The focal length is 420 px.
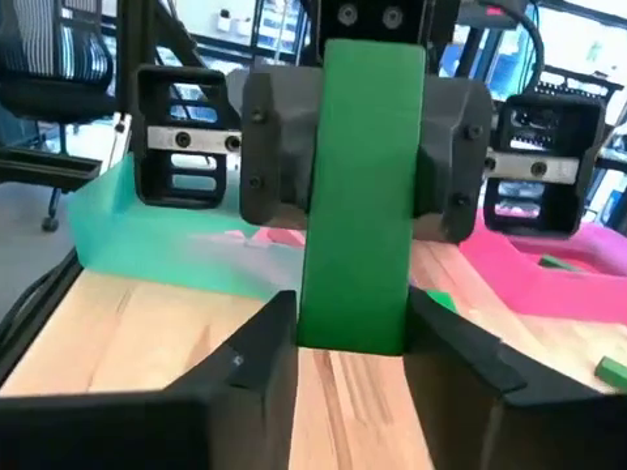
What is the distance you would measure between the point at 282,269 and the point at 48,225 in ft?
6.575

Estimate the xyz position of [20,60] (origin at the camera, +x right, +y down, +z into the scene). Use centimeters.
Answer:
(-148.4, -88.2, 215.6)

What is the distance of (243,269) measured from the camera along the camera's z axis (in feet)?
1.323

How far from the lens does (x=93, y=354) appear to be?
1.025 ft

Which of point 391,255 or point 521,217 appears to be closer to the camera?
point 391,255

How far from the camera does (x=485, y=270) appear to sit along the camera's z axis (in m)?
0.556

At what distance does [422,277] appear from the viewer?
0.528 m

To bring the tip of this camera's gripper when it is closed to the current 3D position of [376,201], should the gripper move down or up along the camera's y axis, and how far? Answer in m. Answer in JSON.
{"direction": "up", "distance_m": 0.027}

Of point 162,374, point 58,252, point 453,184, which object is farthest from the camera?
point 58,252

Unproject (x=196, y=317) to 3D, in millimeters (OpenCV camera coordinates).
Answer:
(-102, 73, 374)

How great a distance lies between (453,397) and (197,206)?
0.141m

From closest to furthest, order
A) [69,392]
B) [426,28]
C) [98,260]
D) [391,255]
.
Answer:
[391,255], [426,28], [69,392], [98,260]

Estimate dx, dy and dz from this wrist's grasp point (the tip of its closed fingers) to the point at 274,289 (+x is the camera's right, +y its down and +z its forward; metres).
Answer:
(-0.050, 0.034, 0.303)

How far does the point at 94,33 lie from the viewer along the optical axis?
2.414 m

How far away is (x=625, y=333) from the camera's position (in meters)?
0.503

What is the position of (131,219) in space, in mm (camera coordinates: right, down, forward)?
(-162, -13, 381)

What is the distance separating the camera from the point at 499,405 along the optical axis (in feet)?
0.198

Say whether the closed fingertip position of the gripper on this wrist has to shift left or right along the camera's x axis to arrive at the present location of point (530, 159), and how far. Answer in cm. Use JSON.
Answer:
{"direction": "right", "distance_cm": 7.2}

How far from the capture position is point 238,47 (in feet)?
9.338

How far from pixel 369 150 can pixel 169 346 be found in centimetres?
28.7

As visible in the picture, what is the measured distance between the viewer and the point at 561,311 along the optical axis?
1.628 feet

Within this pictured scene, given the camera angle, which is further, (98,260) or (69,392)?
(98,260)

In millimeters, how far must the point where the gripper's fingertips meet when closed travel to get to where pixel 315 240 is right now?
22

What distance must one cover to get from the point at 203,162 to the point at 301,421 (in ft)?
0.659

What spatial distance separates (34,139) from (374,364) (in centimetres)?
278.8

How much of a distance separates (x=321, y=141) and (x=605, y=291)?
0.521 metres
